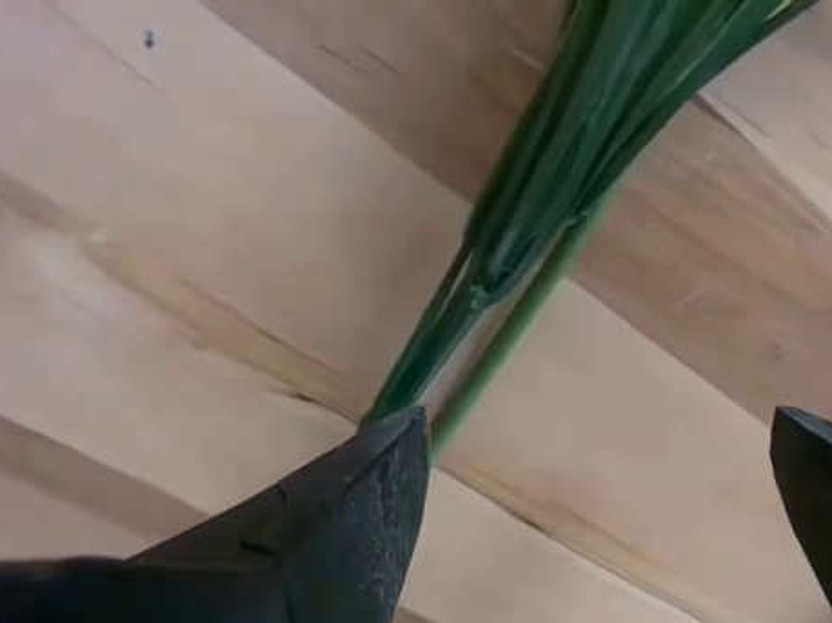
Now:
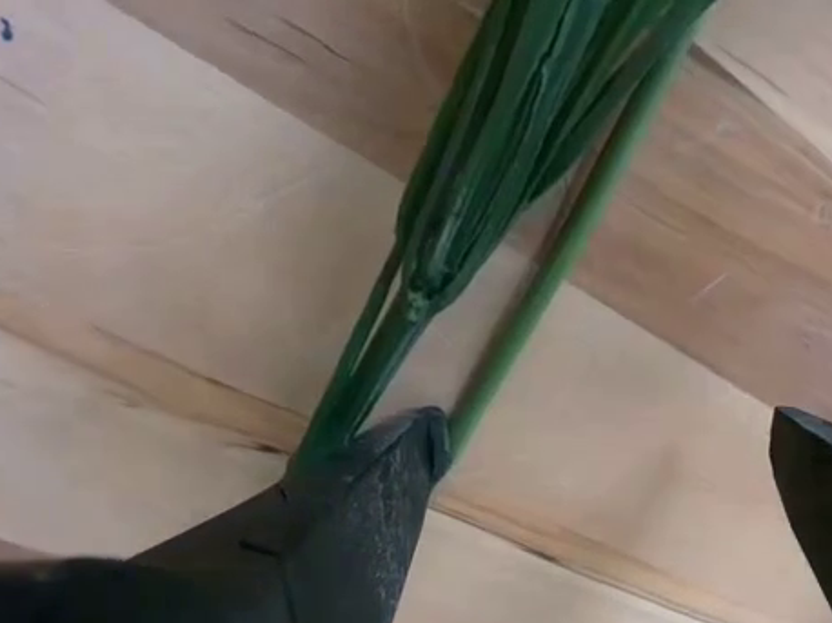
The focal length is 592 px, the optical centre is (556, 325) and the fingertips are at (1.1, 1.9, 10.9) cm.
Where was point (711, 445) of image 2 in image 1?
[689, 440]
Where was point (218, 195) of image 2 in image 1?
[297, 182]
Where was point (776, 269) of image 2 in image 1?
[753, 285]
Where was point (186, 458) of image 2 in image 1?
[235, 396]
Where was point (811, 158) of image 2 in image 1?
[787, 191]
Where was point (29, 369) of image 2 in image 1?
[124, 308]
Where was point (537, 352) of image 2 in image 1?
[537, 338]
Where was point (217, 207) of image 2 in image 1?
[294, 192]
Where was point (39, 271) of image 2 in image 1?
[144, 229]
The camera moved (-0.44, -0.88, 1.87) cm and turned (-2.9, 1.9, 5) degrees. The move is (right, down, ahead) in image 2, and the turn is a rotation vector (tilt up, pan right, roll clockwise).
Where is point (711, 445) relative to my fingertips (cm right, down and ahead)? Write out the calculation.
Same point in image 1: (689, 440)
Lens distortion: small
Without the rotation = (689, 440) rotated by (2.9, -1.9, -5) degrees = (676, 398)
Parallax in y = 398 - 445 = -47 px
Pixels from centre = 398 - 325 = 73 px
Depth = (focal length * move down - pixels from centre * move ahead) / parallax = (592 * (-0.88) - 73 * 1.87) / (-47) = (-520.96 - 136.51) / (-47) = -657.47 / (-47) = 14.0 cm
Right of the camera = (x - centre x) * depth / focal length = (711 - 556) * 14.0 / 592 = 3.7 cm
Down from the camera = (y - centre y) * depth / focal length = (445 - 325) * 14.0 / 592 = 2.8 cm
From the fingertips = (right, down, depth) - fingertips = (3.7, 2.8, 14.0) - (1.1, 1.9, 10.9) = (2.6, 0.9, 3.1) cm
Between the fingers? no
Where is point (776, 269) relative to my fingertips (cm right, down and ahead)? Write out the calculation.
Same point in image 1: (753, 285)
Lens distortion: small
Without the rotation = (753, 285) rotated by (2.9, -1.9, -5) degrees = (727, 239)
Parallax in x = 727 - 776 = -49 px
Pixels from centre = 727 - 556 = 171 px
Depth = (focal length * move right - pixels from centre * move ahead) / parallax = (592 * (-0.44) - 171 * 1.87) / (-49) = (-260.48 - 319.77) / (-49) = -580.25 / (-49) = 11.8 cm
Right of the camera = (x - centre x) * depth / focal length = (776 - 556) * 11.8 / 592 = 4.4 cm
Down from the camera = (y - centre y) * depth / focal length = (269 - 325) * 11.8 / 592 = -1.1 cm
From the fingertips = (right, down, depth) - fingertips = (4.4, -1.1, 11.8) - (1.1, 1.9, 10.9) = (3.3, -3.0, 0.9) cm
Between the fingers? no
